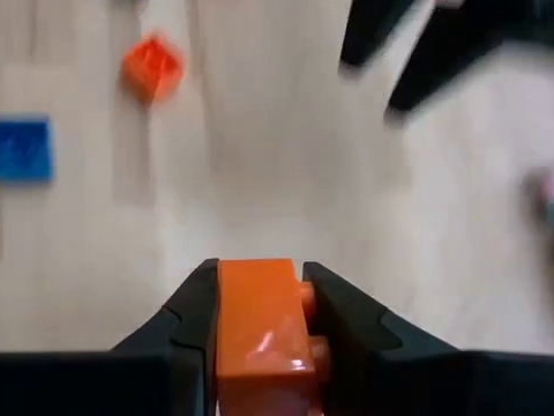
(1) Find a blue block and give the pixel. If it isn't there, say "can't see it".
Solution: <19, 147>
(2) Estimate how far from the lens the small orange block at pixel <152, 64> is. If it isn't there, say "can't see it".
Solution: 254 millimeters
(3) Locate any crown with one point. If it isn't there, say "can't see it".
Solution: can't see it
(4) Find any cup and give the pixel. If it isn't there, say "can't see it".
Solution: can't see it
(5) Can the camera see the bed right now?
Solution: no
